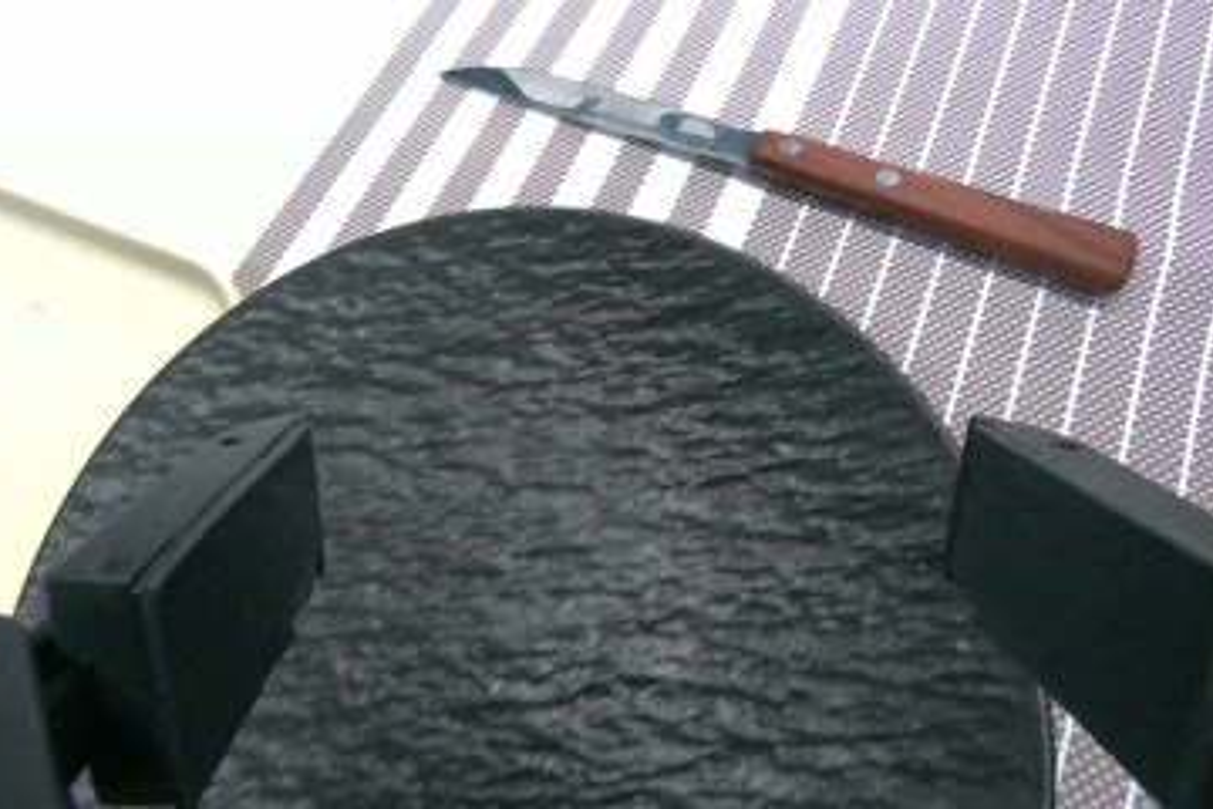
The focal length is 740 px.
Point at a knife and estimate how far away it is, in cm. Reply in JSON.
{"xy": [830, 160], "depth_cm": 20.2}
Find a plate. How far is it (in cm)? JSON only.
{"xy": [594, 507], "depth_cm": 16.6}
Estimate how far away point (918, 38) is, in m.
0.23
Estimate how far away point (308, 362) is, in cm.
18.0
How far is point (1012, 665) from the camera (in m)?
0.13
